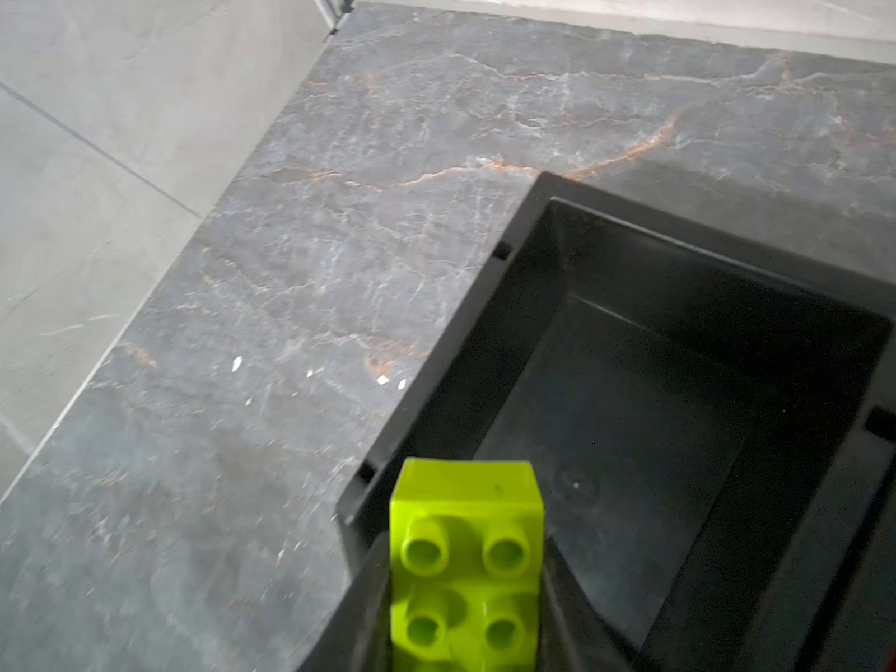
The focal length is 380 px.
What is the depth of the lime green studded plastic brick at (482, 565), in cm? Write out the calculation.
True size: about 3.1 cm
Edge pixels: (391, 565), (541, 565)
Size in pixels = 541 - 391 = 150 px
Distance = focal length * true size / size in pixels = 380 * 3.1 / 150 = 7.9 cm
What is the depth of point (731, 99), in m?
0.212
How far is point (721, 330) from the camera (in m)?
0.147
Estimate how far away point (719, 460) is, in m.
0.160
